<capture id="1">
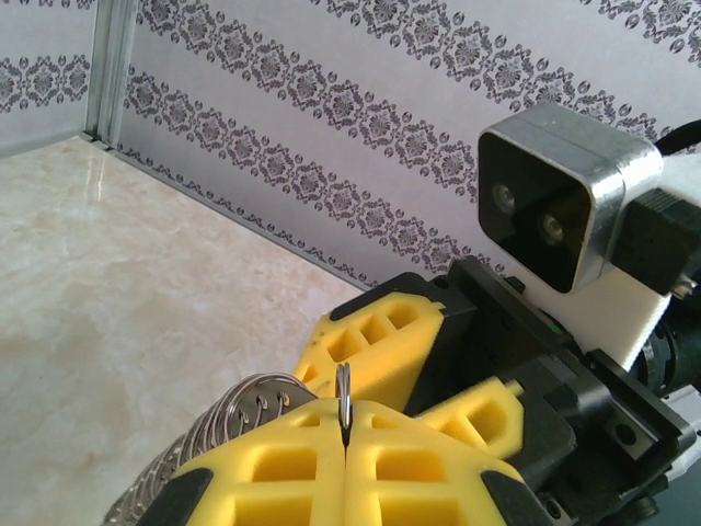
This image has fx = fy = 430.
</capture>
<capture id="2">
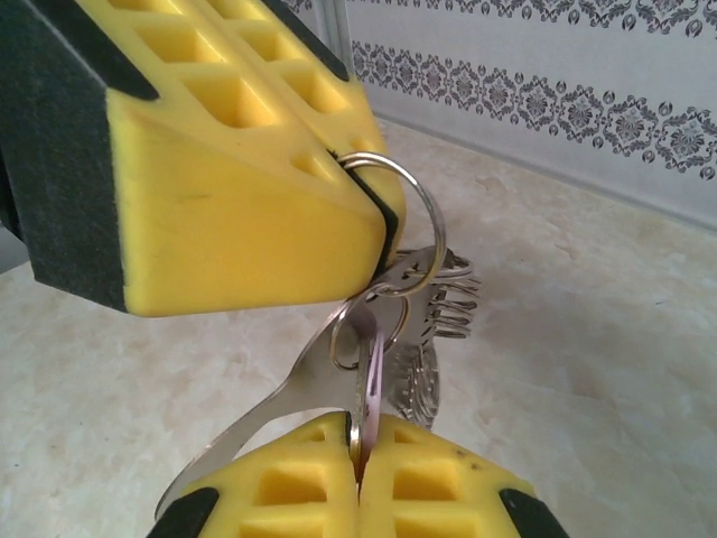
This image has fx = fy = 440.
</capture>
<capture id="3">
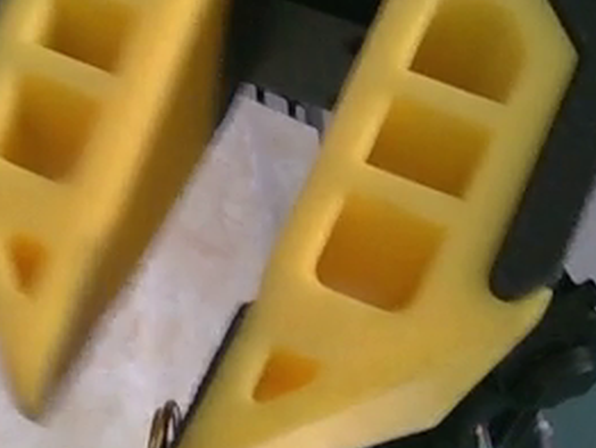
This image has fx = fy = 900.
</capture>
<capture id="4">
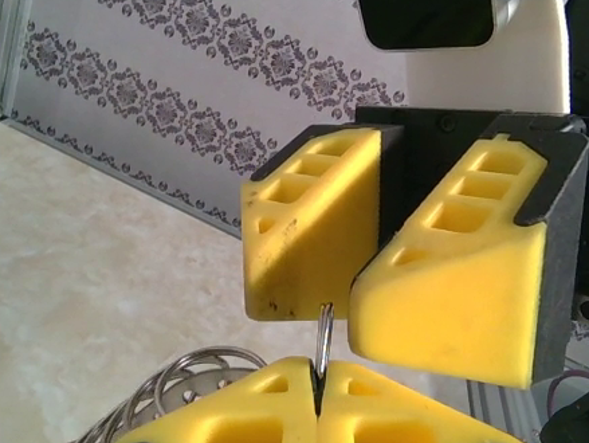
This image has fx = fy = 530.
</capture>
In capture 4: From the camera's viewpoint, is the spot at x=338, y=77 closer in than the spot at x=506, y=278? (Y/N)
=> N
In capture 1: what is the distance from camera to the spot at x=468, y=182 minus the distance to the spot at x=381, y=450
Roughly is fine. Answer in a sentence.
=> It's 55 centimeters deeper.
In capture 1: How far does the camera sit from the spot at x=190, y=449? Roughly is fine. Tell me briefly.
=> 11 centimeters or so.
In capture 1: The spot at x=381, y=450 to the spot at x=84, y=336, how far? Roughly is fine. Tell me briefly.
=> Around 41 centimeters, point to point.
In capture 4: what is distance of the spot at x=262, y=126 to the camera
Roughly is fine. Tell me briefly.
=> Looks like 70 centimeters.
